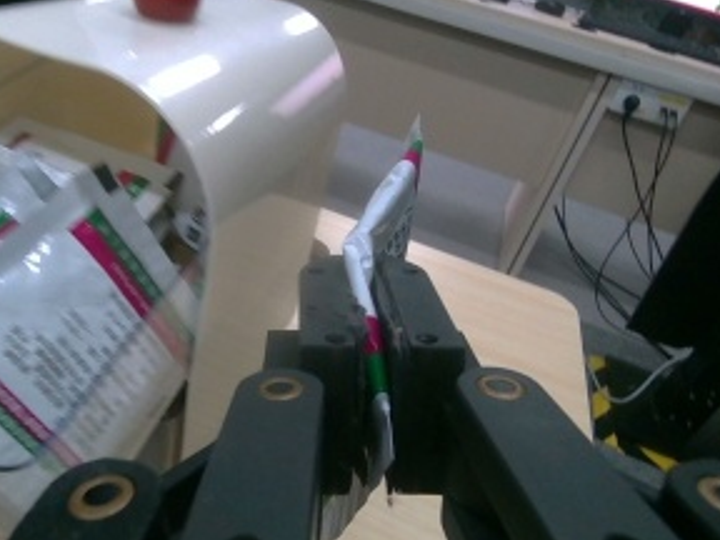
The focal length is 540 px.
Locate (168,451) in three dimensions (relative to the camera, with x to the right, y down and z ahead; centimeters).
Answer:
(-8.2, 7.7, 22.4)

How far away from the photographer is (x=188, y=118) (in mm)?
153

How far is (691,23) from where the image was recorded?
1.71 meters

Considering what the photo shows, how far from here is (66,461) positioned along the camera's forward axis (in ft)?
0.45

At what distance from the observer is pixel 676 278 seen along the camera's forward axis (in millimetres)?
1324

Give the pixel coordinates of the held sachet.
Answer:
(386,231)

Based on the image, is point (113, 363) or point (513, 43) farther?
point (513, 43)

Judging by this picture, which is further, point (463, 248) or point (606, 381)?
point (463, 248)

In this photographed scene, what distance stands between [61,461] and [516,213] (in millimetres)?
1876

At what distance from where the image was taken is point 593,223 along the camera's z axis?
2.22 m

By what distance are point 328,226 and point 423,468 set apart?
443mm

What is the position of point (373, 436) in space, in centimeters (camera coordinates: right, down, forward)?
(0.2, 2.6, 8.5)

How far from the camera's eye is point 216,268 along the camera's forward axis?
175 millimetres

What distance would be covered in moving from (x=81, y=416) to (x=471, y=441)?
11.6 cm

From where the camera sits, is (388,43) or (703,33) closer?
(388,43)

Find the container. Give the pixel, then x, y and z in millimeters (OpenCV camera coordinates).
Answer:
[153,76], at (-60, -56, 152)

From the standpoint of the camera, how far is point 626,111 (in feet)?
4.71

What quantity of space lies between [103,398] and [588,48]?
1.51m

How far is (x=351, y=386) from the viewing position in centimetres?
8.2
